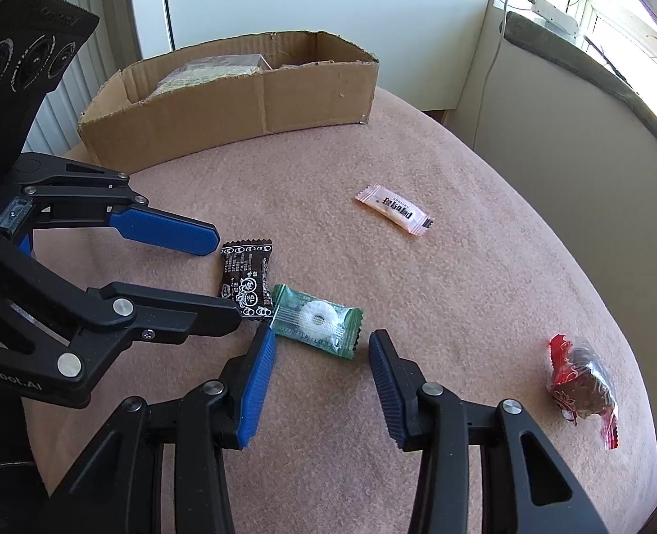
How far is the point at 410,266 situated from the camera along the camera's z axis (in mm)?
151

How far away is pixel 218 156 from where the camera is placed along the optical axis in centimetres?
19.2

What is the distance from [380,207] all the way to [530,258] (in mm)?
118

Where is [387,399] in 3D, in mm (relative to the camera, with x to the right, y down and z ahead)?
(20, 44, 84)

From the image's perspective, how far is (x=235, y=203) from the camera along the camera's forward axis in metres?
0.17

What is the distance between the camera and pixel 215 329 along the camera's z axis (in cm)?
10.2

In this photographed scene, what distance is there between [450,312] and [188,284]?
13.9 cm

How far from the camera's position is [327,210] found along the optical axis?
16.7 centimetres

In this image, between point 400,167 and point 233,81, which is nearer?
point 233,81

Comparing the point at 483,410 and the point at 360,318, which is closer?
the point at 483,410

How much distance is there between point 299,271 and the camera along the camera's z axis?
0.14 m

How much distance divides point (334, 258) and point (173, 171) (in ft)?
0.47

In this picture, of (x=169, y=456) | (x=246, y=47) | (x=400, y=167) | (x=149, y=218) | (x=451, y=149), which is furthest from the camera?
(x=246, y=47)

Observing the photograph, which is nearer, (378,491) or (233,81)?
(378,491)

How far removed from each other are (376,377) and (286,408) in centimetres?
4.1

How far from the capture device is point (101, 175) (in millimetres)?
105

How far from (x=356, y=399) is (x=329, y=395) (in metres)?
0.01

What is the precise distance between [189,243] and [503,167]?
0.63m

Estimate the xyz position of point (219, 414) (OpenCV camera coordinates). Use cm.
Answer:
(-3.0, 4.2, 6.6)

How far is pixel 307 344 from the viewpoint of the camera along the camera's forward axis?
0.405 ft

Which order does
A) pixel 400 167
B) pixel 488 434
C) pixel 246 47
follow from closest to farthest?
pixel 488 434 → pixel 400 167 → pixel 246 47

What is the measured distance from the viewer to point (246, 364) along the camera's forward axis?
0.289 ft

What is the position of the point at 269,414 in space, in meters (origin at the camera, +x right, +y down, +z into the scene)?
(-0.025, 0.063, 0.104)
